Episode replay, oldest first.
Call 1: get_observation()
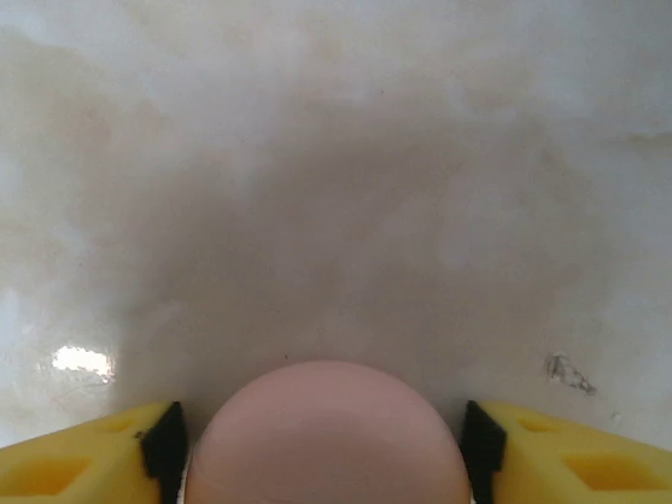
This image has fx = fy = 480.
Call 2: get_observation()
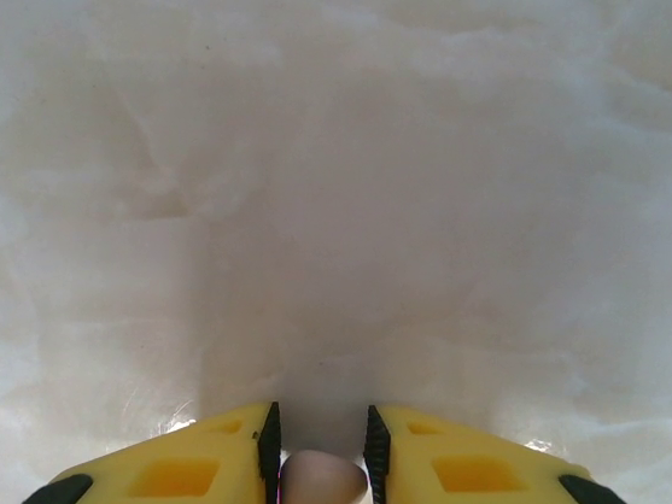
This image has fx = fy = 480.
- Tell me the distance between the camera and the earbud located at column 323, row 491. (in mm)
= 90
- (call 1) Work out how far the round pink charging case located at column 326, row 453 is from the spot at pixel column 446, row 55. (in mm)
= 69
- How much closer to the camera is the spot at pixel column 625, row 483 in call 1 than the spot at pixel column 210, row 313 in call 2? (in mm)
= 20
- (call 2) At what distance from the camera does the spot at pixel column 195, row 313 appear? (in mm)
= 89
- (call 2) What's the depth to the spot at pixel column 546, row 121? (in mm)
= 80
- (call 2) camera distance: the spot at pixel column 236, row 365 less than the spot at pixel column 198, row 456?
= no
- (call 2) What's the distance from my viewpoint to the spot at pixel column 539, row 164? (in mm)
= 81
